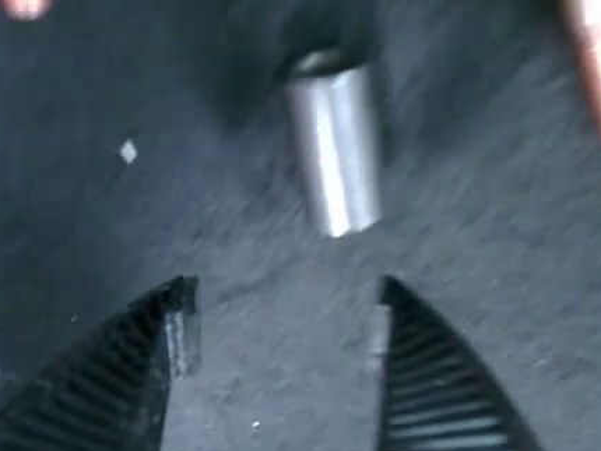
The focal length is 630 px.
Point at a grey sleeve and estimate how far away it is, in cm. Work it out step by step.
Position in the image: (333, 145)
Opposite edges: (322, 50), (354, 232)
Size in pixels = √((354 - 322)² + (232 - 50)²) = 185 px
True size ≈ 3.8 cm
Depth = focal length · true size / size in pixels = 630 · 3.8 / 185 = 12.9 cm
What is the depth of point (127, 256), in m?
0.162
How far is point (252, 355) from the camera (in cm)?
17.8
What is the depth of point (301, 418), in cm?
19.1
